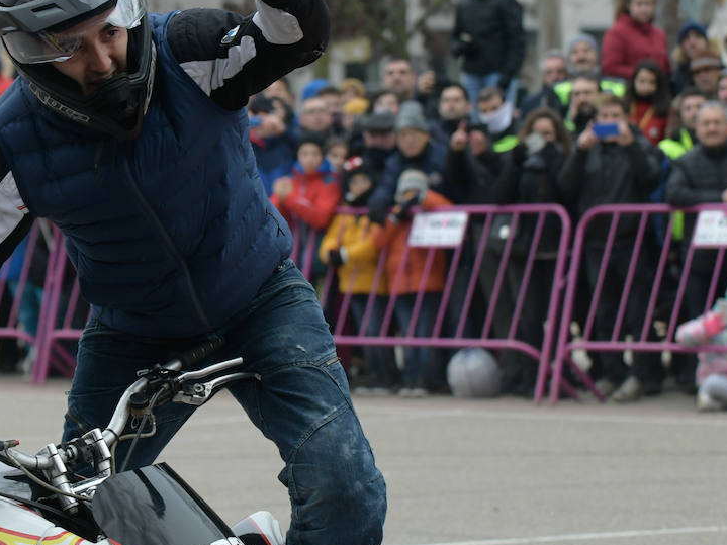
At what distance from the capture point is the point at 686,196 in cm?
1208

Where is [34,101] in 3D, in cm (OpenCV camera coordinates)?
(-78, -41, 429)

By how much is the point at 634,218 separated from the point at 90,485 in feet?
29.3

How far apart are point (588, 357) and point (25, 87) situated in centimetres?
902

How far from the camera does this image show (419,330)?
13.0 metres

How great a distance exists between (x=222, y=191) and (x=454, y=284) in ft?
28.3

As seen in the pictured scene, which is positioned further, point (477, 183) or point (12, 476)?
point (477, 183)

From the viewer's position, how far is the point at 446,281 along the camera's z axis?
42.3 ft

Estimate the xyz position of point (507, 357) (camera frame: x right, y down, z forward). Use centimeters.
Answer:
(101, 60, 1286)

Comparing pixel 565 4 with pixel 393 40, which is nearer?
pixel 393 40

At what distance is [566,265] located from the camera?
41.8ft

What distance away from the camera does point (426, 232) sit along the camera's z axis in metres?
12.9

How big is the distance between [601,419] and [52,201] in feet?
25.0

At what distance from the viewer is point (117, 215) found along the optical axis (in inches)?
167

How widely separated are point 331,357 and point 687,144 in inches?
347

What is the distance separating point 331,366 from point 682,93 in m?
9.37

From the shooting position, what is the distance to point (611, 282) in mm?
12406

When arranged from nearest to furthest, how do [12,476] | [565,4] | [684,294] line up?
[12,476] < [684,294] < [565,4]

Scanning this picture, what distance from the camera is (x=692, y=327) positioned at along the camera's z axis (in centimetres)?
1173

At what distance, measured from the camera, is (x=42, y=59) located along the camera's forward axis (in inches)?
156

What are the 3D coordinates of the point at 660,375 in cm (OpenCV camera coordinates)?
(202, 70, 1251)

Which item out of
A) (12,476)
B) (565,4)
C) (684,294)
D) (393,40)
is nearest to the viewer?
(12,476)
